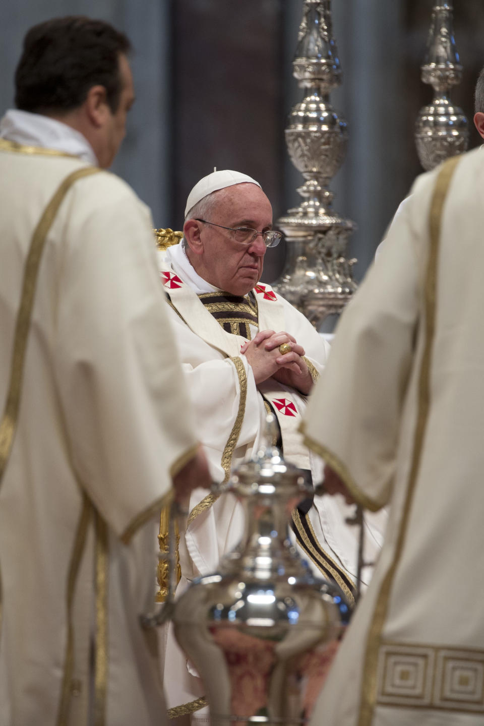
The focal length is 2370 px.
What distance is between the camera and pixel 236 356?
349 inches

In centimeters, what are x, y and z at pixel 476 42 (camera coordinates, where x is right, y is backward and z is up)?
(189, -1906, 258)

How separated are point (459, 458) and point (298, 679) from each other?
83cm

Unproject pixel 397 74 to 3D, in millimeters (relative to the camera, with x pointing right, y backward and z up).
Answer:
(1249, -19000, 2317)

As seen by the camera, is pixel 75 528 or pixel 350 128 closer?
pixel 75 528

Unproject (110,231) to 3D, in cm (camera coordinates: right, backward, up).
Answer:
(-30, -535, 30)

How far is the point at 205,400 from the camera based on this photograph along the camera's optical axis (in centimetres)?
862

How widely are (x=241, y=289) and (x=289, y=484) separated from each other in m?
3.75

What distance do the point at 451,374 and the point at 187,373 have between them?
12.0 ft

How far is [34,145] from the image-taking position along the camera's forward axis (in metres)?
5.64

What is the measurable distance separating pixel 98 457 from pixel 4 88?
12.7m

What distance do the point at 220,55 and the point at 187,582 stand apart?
1124 cm

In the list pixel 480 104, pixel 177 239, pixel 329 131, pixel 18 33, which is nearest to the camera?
pixel 480 104

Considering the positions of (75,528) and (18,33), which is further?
(18,33)

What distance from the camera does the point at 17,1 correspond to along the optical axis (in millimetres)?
17812

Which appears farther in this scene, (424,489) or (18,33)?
(18,33)

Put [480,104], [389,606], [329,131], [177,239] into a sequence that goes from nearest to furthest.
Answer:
[389,606] → [480,104] → [177,239] → [329,131]

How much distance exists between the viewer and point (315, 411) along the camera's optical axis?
17.8 ft

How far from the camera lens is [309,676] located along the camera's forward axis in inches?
223

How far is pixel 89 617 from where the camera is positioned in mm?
5484

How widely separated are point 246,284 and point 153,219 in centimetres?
879

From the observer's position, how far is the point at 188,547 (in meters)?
8.42

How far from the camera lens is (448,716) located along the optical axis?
5.09 meters
